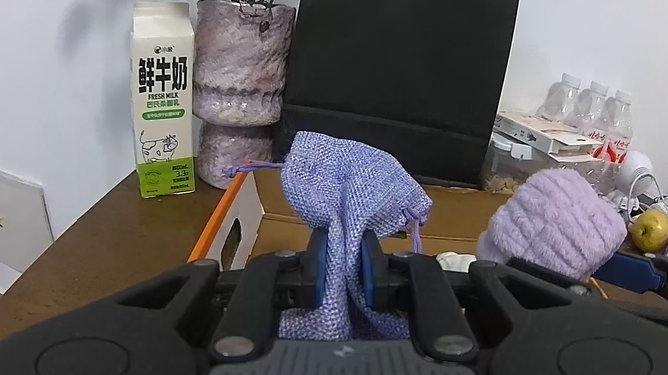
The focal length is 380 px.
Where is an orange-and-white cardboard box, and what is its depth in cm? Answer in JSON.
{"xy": [253, 201], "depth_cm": 38.9}
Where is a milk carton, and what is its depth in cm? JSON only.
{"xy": [161, 64], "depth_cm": 37.1}
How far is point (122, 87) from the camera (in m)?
0.542
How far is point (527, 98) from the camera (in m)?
0.535
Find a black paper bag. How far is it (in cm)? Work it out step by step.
Position in the image: (400, 46)
Edge pixels: (291, 45), (501, 87)
Span in the image = sqrt((501 - 291)^2 + (87 - 45)^2) = 214 px
True span: about 24.9 cm
Distance from the camera = focal length * true span / span in the image = 380 * 24.9 / 214 = 44.2 cm
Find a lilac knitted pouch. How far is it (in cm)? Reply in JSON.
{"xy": [556, 223], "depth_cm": 14.4}
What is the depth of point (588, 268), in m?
0.133
